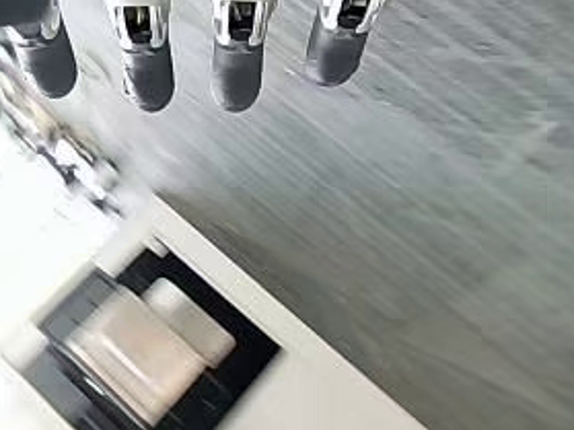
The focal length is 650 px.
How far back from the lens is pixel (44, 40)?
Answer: Close to 0.17 m.
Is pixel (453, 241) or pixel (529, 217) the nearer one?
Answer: It looks like pixel (529, 217) is nearer.
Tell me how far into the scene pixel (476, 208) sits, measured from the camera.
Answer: 1.23 m or so.
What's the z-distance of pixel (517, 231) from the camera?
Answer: Looks like 1.21 m.
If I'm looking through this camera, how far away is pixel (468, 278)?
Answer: 1.40 m or so.
